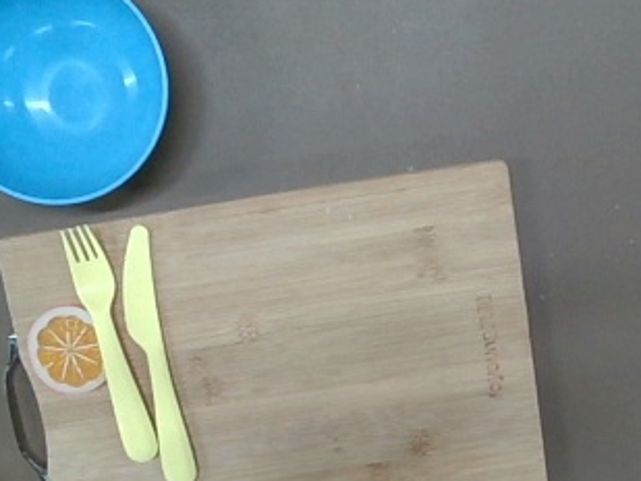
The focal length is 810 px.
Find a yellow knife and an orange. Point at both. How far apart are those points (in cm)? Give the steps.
Yellow knife: at (140, 289), depth ≈ 51.1 cm
Orange: at (61, 341), depth ≈ 51.5 cm
Difference in the image plane ≈ 6.2 cm
Depth difference = 51.5 - 51.1 = 0.4 cm
Total distance = √(difference in the image plane² + depth difference²) = √(6.2² + 0.4²) = 6.2 cm
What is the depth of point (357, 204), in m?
0.507
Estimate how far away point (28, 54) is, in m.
0.487
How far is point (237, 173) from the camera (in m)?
0.517
